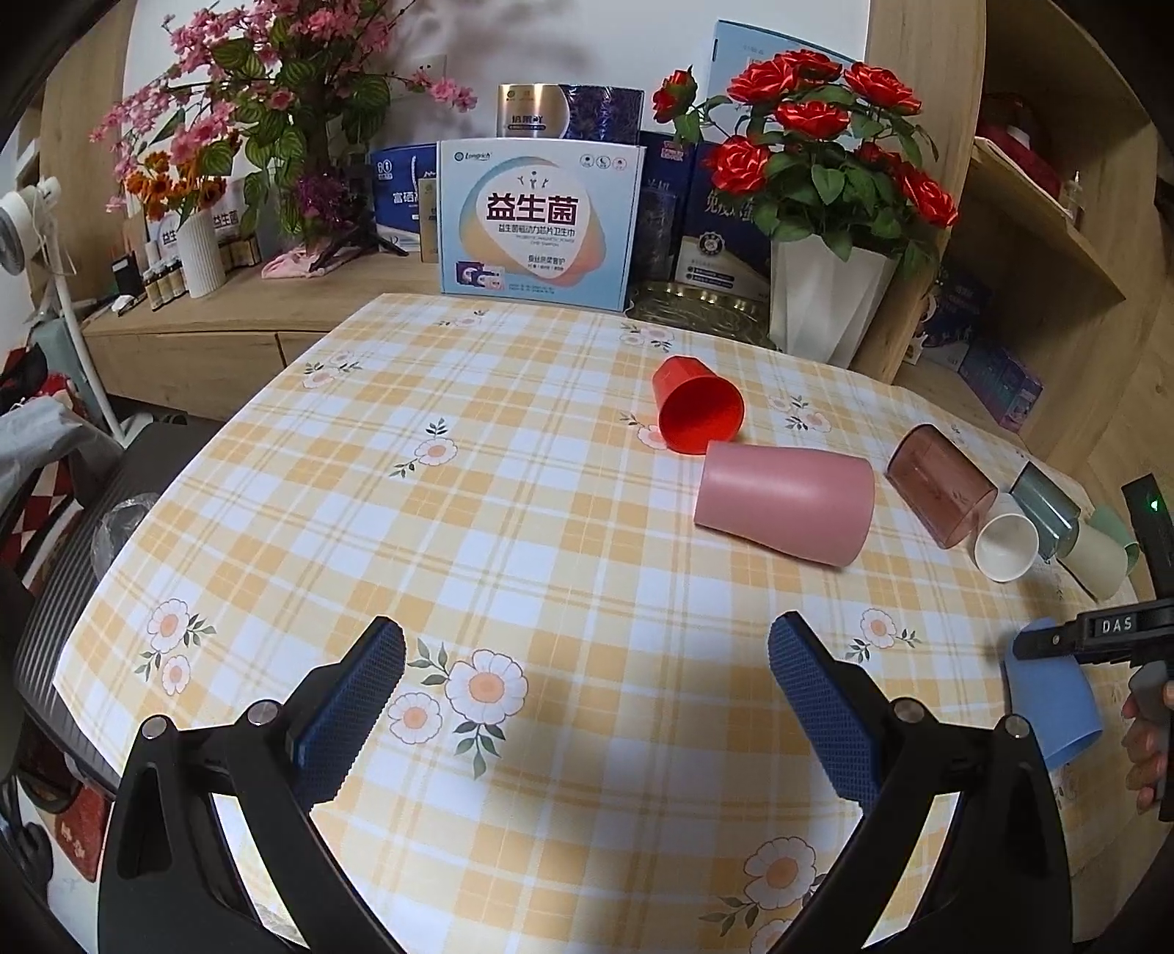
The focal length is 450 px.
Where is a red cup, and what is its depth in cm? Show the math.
Location: (698, 405)
Opposite edges: (658, 409), (743, 398)
Size in pixels = √((743 - 658)² + (409 - 398)²) = 86 px
Real size ≈ 6.5 cm
Distance = focal length · real size / size in pixels = 450 · 6.5 / 86 = 34.0 cm
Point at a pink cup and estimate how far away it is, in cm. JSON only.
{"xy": [800, 501], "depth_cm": 23.7}
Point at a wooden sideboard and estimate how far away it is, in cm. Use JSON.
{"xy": [258, 332], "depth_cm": 56.9}
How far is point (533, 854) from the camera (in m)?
0.14
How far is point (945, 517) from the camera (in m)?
0.28
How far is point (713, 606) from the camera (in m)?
0.24
